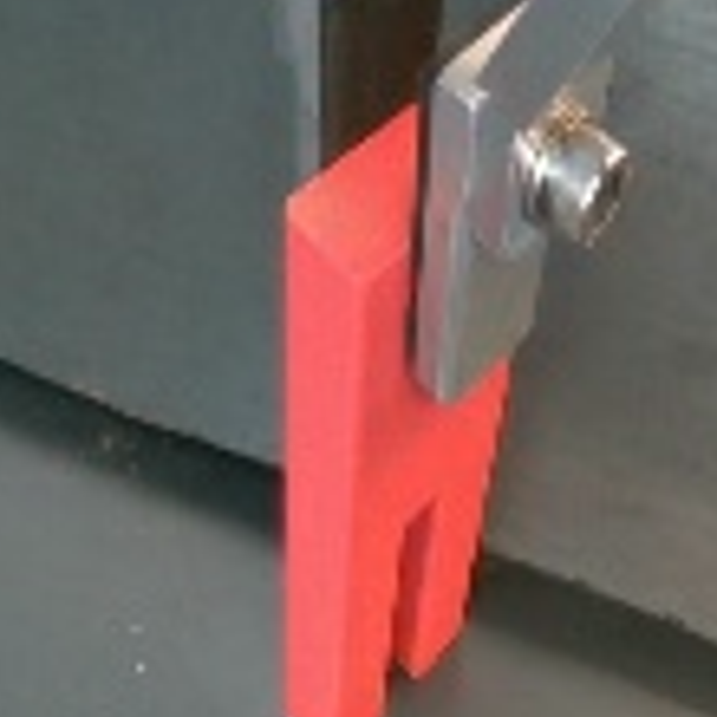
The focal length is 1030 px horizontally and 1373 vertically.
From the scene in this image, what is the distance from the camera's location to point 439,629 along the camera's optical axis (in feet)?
0.686

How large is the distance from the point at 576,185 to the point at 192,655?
0.130 meters

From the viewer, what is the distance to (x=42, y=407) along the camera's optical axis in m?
0.254

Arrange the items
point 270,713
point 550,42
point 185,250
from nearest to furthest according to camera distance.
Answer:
1. point 550,42
2. point 270,713
3. point 185,250

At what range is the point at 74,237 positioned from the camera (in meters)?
0.245

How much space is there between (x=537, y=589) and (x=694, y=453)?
41mm

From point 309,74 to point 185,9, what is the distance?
110mm

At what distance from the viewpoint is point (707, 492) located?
20.5 centimetres

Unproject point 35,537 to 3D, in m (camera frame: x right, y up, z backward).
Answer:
(-0.074, -0.031, -0.231)

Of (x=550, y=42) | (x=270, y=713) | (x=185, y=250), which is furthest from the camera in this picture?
(x=185, y=250)

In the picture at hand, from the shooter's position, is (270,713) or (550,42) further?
(270,713)

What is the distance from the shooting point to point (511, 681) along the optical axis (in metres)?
0.210

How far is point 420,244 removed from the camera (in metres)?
0.140

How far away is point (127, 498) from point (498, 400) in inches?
3.76

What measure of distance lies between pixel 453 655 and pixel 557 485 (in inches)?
1.36

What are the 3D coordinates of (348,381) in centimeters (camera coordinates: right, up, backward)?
(-0.1, -0.3, -14.7)

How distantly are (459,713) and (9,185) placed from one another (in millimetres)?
143

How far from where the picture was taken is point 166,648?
21.4cm

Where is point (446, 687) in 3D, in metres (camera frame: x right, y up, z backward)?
(0.018, -0.051, -0.209)

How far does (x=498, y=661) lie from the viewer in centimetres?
21.3

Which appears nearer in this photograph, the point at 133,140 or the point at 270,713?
the point at 270,713

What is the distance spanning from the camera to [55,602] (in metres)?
0.221
